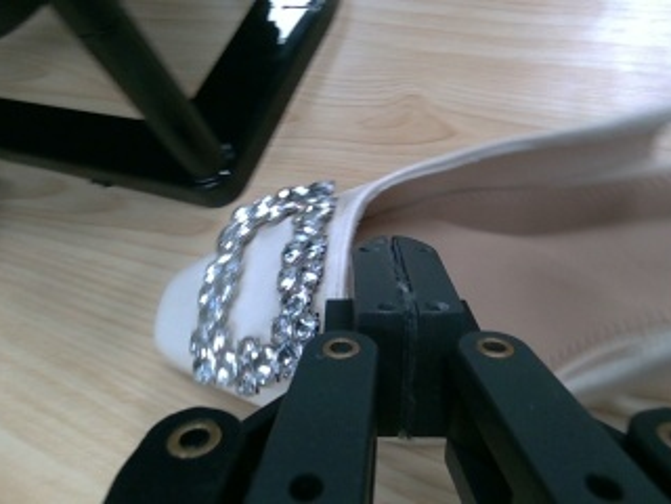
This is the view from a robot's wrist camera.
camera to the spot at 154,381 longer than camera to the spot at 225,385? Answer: Yep.
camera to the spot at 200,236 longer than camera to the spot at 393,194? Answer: Yep.
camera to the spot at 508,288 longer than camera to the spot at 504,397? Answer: Yep.
